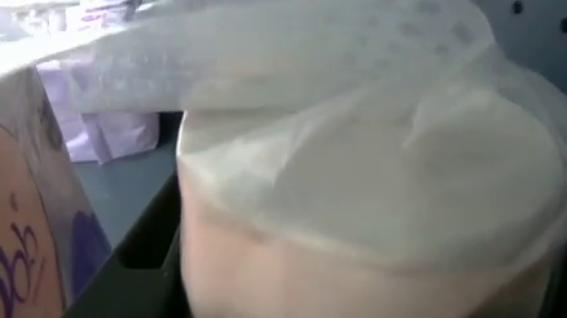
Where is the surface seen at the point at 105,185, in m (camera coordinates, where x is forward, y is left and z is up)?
(0.405, 0.165, -0.025)

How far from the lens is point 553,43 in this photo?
0.161 m

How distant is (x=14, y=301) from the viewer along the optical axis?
0.118 meters

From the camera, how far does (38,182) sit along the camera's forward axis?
0.488ft

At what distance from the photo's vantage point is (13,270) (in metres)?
0.120

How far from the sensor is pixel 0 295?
0.374 feet

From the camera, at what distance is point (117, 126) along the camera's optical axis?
43.3cm

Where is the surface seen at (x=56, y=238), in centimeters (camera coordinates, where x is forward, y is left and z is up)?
(15.4, 7.9, -2.8)

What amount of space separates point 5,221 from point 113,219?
0.840ft

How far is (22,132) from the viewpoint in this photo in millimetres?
146

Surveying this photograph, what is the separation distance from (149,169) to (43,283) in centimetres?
28.9

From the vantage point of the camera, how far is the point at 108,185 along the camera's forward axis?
405 millimetres

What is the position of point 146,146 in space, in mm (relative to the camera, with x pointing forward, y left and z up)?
(447, 140, 13)

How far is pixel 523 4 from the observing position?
0.558 ft
